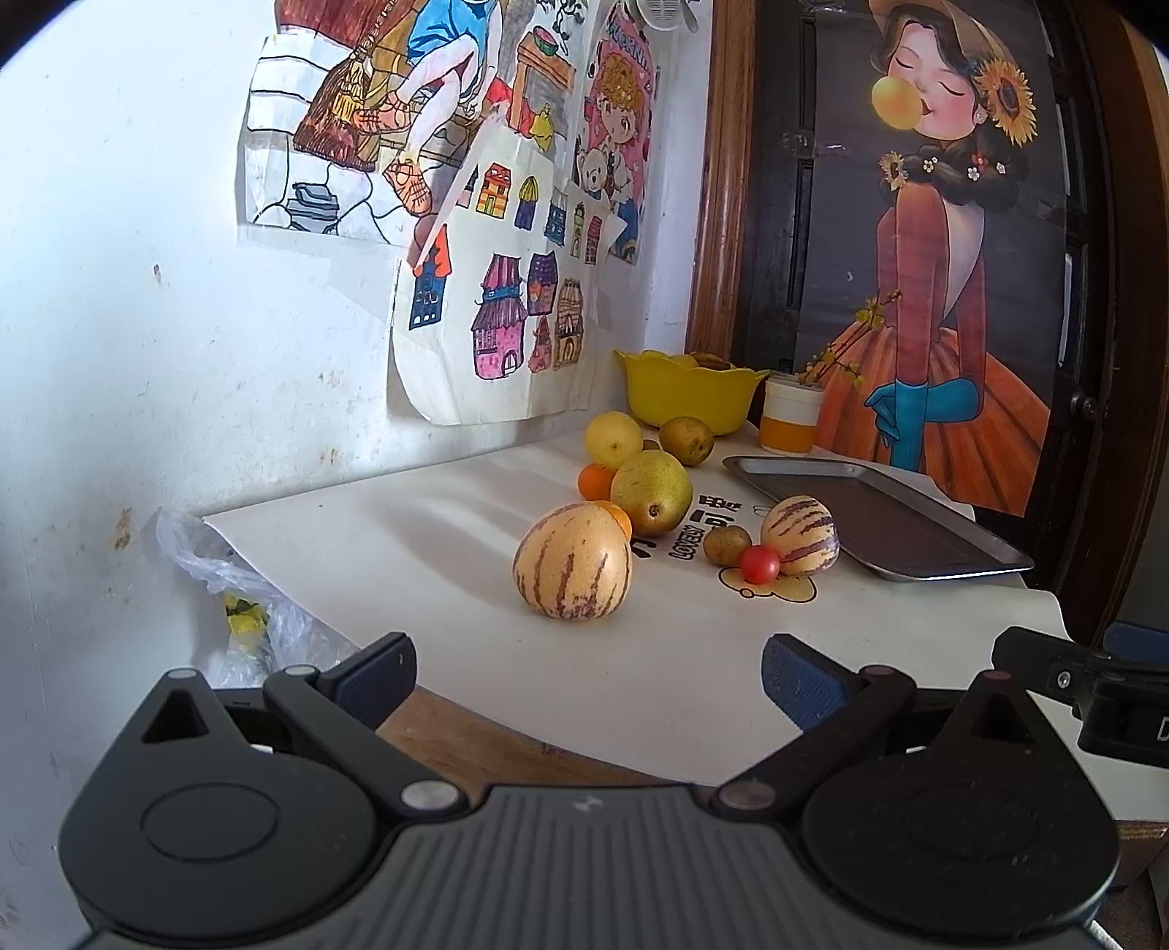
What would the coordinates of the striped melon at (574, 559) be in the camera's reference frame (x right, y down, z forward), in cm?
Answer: (-0.6, 2.1, 21.9)
